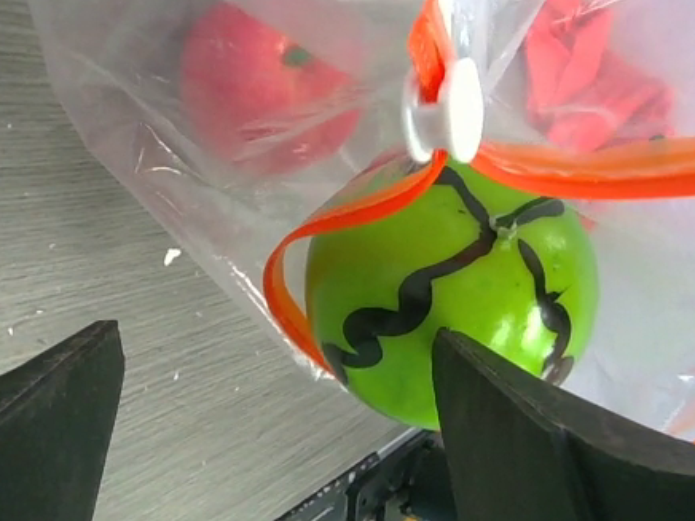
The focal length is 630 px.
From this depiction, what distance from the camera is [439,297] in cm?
15.2

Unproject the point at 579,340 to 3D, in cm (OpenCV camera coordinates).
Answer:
(5.9, 2.1, 16.7)

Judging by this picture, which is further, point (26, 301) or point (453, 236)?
point (26, 301)

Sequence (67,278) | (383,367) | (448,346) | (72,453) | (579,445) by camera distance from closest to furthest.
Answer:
(579,445)
(72,453)
(448,346)
(383,367)
(67,278)

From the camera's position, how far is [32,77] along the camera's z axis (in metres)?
0.22

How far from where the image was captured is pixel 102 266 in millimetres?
262

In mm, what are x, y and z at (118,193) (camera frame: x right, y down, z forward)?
(-99, -29, 262)

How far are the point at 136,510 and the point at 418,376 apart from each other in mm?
215

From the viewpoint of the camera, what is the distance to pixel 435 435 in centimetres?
57.3

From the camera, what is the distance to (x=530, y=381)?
10.8 centimetres

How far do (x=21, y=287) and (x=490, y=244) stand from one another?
18.0 centimetres

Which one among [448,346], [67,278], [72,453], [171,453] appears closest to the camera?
[72,453]

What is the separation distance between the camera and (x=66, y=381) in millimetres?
104

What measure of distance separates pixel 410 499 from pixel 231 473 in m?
0.23

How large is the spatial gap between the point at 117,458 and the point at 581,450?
25.9cm

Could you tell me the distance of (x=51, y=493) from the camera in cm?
9.8

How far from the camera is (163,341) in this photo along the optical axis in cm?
29.9

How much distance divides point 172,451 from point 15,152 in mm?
173

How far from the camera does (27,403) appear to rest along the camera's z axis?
0.09 metres

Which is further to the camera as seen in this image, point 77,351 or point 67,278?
point 67,278

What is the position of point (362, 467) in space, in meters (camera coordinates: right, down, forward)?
(0.011, 0.164, 0.495)

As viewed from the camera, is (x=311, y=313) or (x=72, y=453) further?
(x=311, y=313)

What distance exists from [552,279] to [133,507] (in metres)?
0.24
